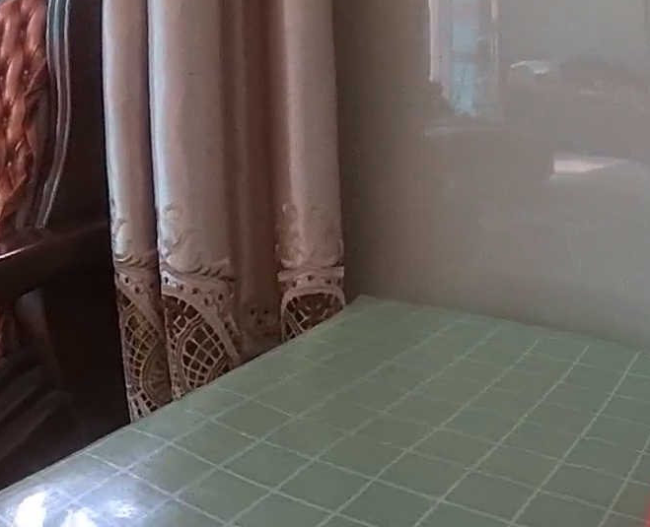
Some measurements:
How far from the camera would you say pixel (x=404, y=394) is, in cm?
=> 43.1
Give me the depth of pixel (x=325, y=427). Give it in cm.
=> 39.4
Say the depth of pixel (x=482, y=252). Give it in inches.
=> 24.0
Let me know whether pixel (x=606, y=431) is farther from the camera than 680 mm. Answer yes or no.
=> No
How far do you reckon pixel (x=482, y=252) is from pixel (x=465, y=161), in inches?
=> 3.1
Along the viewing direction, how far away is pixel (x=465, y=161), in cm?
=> 60.4
